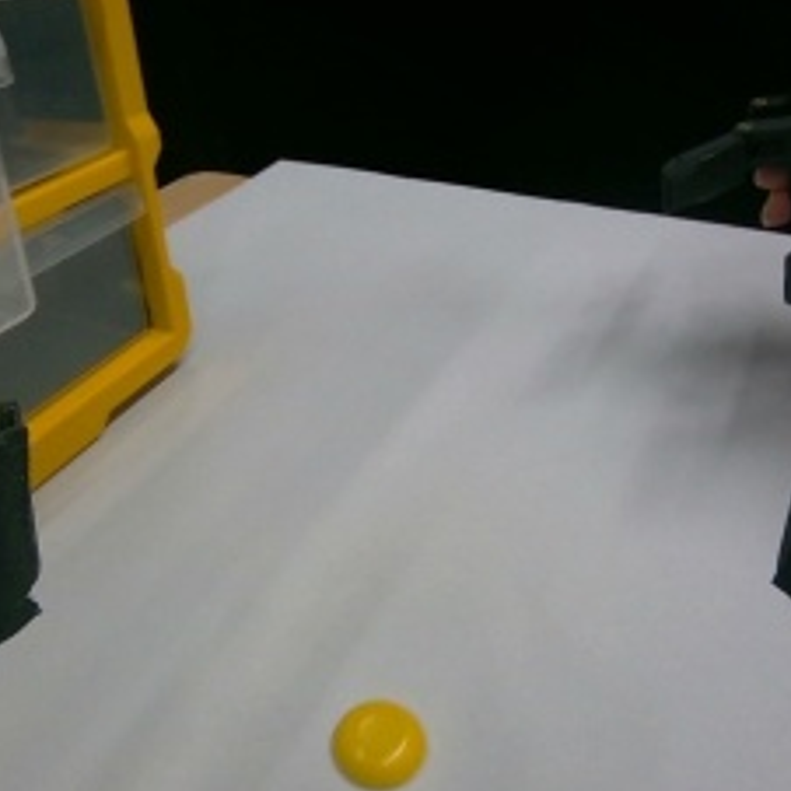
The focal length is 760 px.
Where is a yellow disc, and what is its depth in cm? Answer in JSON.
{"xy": [379, 743], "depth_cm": 23.5}
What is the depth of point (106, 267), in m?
0.356
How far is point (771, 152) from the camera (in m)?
0.343
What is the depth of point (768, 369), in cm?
39.0
